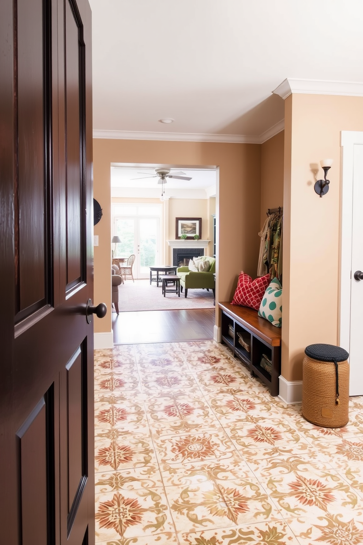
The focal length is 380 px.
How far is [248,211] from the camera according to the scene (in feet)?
15.2

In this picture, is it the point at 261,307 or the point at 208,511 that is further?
the point at 261,307

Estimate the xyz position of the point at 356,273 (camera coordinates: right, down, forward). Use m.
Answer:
(1.39, 0.01, 3.00)

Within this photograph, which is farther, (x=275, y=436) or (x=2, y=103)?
(x=275, y=436)

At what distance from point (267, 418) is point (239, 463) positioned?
641mm

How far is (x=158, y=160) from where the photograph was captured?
14.4ft

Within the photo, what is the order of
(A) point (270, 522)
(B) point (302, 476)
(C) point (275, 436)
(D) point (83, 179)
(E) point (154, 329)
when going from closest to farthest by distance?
(D) point (83, 179) < (A) point (270, 522) < (B) point (302, 476) < (C) point (275, 436) < (E) point (154, 329)

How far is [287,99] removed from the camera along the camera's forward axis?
2.95 metres

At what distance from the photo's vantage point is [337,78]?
2822mm

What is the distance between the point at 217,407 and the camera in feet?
9.66

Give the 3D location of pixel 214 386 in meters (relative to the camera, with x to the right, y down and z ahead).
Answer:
(0.30, 1.02, 3.36)

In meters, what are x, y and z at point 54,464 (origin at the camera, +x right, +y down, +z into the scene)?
(-0.28, 0.42, 0.82)

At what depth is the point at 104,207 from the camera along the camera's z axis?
436 centimetres

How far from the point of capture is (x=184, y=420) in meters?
2.73

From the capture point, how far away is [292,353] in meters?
3.00

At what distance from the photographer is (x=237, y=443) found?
241cm

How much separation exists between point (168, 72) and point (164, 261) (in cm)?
878

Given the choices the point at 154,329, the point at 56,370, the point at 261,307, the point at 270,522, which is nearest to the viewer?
the point at 56,370

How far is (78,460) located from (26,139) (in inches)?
35.8

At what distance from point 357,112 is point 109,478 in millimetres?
3095

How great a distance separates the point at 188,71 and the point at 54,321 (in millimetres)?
2478

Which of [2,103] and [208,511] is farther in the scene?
[208,511]

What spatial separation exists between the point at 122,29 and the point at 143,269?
9614 millimetres
